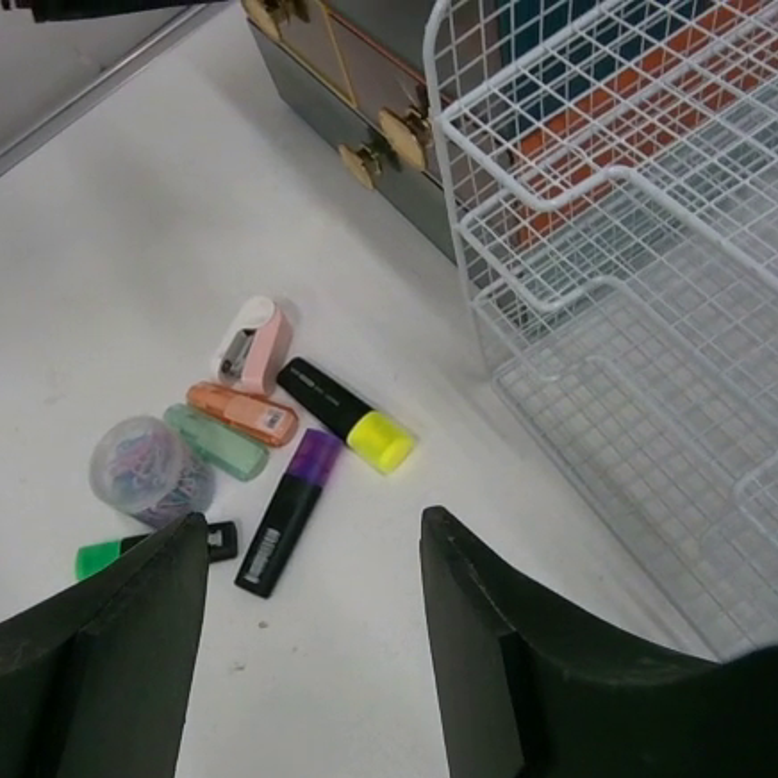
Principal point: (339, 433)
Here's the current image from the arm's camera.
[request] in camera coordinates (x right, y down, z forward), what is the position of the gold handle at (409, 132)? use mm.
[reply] 36, -154, 359
